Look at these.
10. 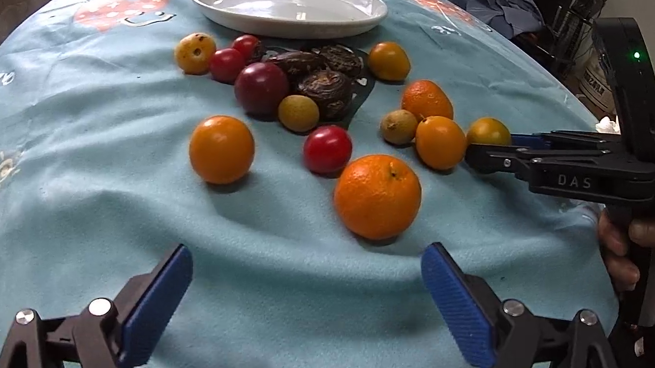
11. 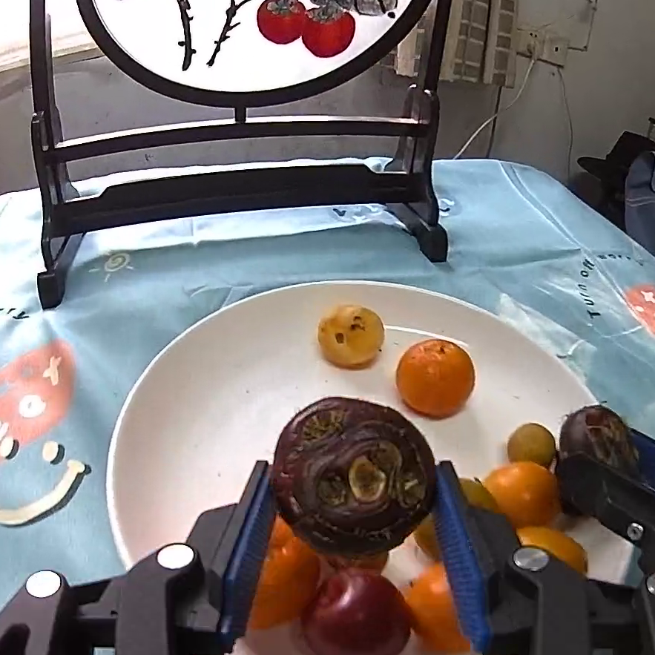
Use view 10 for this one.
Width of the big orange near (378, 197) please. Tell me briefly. In reality, the big orange near (378, 197) is 44mm wide.
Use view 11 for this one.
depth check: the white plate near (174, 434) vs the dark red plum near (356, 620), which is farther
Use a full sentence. Ranking the white plate near (174, 434) and the dark red plum near (356, 620) by depth, the farther comes out as the white plate.
